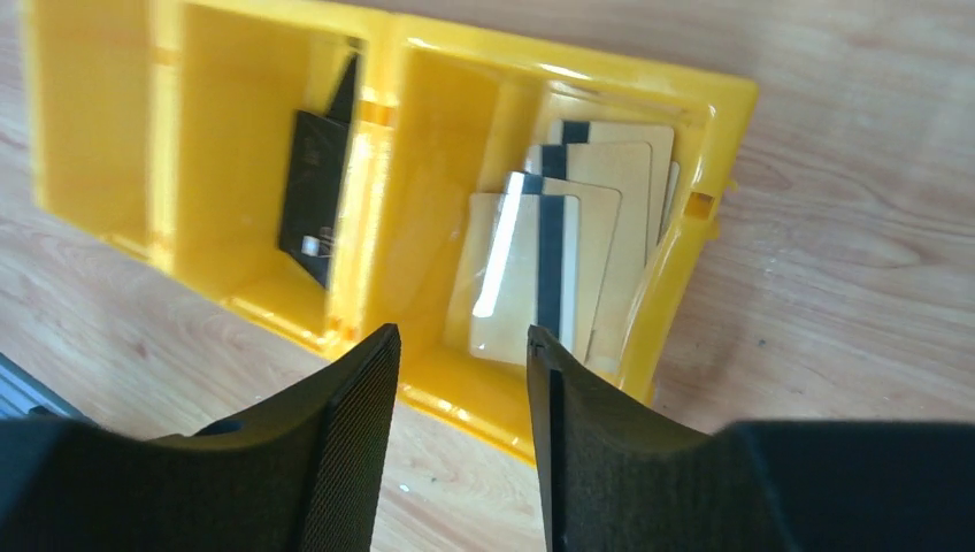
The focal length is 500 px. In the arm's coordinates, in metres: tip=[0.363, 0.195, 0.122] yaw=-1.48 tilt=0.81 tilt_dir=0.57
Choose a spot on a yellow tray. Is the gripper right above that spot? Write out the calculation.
Yellow tray: pixel (174, 81)
Spot straight below the gripper: (560, 282)
Gap right in the picture ≈ -0.160 m
Gap up in the picture ≈ 0.092 m
Picture right, in the arm's axes = (cos(yaw), sin(yaw)) = (cos(-1.48), sin(-1.48)) = (0.091, -0.996)
Picture up, in the arm's axes = (-sin(yaw), cos(yaw)) = (0.996, 0.091)
Move = gap right × picture right + gap up × picture up = -0.160 × (0.091, -0.996) + 0.092 × (0.996, 0.091) = (0.077, 0.168) m
Goal = tip + move = (0.363, 0.195) + (0.077, 0.168) = (0.440, 0.363) m
Length of the move = √(0.077² + 0.168²) = 0.185 m
Lined up (within 0.02 m)? 0.185 ≥ 0.02, so no
